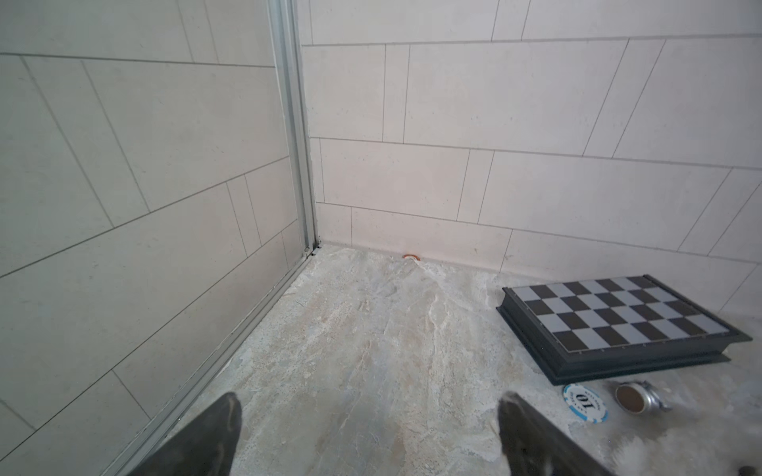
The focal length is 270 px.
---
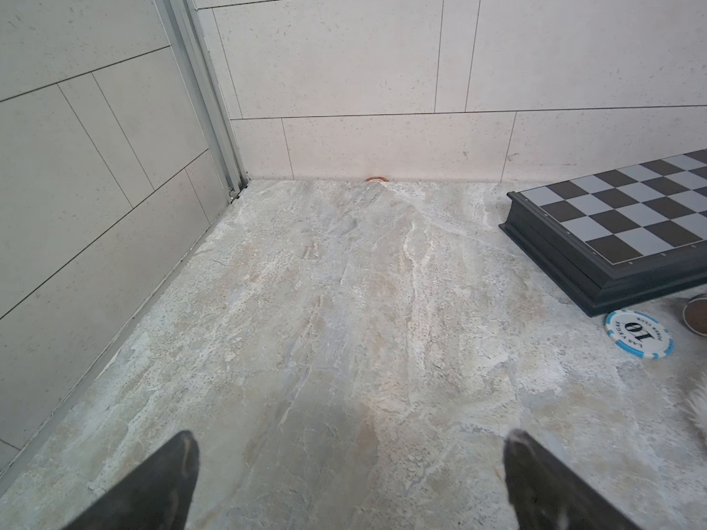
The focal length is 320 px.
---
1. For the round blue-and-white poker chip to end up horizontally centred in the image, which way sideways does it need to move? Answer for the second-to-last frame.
left
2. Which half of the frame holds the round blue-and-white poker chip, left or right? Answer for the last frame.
right
